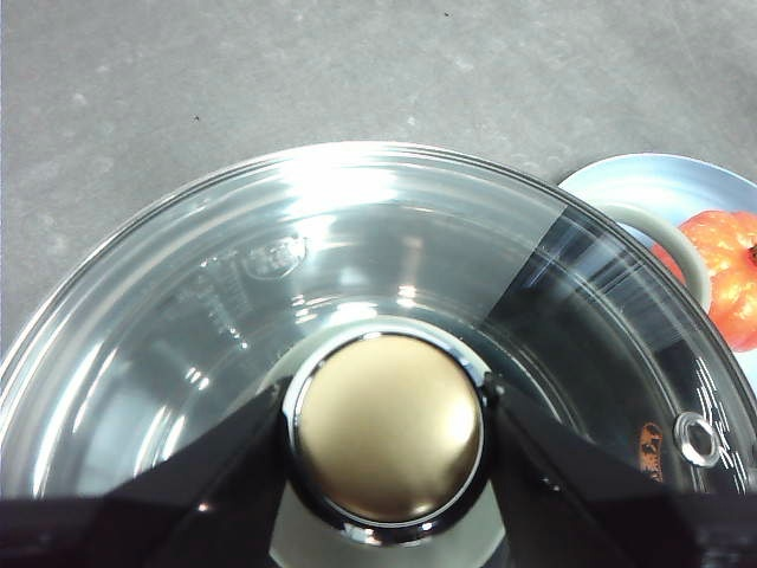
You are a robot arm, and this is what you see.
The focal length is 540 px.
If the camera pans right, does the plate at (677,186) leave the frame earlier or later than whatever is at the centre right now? Later
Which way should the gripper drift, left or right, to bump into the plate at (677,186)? Right
